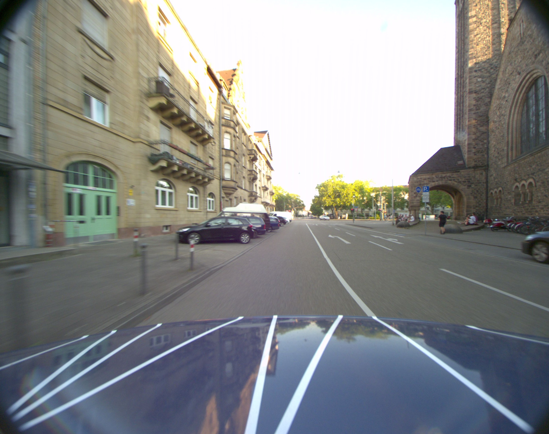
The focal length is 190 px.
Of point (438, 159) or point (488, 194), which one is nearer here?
point (488, 194)

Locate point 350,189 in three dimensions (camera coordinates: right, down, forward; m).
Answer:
(30.34, -11.81, 78.04)

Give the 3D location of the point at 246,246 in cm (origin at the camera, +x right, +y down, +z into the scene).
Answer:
(-158, 148, 1032)

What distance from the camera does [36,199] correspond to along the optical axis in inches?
268

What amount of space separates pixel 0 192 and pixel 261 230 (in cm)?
1064

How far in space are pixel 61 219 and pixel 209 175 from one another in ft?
41.3

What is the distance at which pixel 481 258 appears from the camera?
6.88 meters

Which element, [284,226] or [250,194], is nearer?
[284,226]

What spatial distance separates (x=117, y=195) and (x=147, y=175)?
6.63 feet

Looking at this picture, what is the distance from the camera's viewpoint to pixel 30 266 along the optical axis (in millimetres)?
5258

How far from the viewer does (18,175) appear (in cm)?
636

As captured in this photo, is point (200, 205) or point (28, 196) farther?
point (200, 205)

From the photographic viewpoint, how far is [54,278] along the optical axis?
4.64 metres

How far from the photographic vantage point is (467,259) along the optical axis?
6993mm

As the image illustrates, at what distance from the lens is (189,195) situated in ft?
51.5

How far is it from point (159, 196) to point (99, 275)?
858cm

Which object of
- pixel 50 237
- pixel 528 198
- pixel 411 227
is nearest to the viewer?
pixel 50 237

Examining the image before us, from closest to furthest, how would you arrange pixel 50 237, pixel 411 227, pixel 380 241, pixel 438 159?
pixel 50 237
pixel 380 241
pixel 411 227
pixel 438 159

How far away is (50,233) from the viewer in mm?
7162

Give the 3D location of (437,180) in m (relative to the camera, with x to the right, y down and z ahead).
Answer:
(20.55, -4.90, 24.49)

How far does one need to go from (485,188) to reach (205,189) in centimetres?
3090

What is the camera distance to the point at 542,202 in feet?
44.3

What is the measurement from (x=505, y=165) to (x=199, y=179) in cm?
2830
